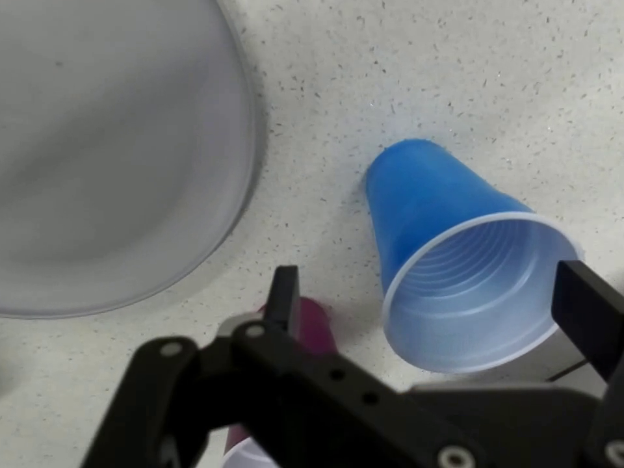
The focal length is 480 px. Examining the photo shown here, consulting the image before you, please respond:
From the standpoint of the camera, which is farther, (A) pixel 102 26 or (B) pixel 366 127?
(B) pixel 366 127

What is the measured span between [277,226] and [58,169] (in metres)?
0.127

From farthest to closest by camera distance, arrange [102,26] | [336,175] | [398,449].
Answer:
[336,175] > [102,26] > [398,449]

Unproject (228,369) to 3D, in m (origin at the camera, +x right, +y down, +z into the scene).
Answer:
(-0.020, 0.032, 0.114)

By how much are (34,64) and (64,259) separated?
4.56 inches

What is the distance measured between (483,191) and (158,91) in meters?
0.170

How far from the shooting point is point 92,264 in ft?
0.991

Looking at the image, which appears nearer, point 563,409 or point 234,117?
point 563,409

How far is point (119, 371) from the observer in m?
0.367

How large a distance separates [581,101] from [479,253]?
0.383 feet

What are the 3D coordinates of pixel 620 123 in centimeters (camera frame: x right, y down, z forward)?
(19.1, -6.8, 28.6)

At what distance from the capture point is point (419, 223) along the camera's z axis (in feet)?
0.631

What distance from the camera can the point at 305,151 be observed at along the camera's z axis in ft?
0.920

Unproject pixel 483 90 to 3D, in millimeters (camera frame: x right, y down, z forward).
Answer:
(98, -82, 268)

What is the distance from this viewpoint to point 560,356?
0.408 meters

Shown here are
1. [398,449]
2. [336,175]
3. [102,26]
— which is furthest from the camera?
[336,175]

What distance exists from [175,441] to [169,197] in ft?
0.679

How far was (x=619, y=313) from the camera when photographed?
0.122 meters

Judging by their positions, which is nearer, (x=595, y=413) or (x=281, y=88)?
(x=595, y=413)

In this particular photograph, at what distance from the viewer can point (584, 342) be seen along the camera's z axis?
13.8cm

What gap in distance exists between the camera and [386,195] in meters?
0.239

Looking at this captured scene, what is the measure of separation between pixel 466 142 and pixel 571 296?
0.158m

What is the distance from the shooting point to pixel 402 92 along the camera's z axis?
10.42 inches
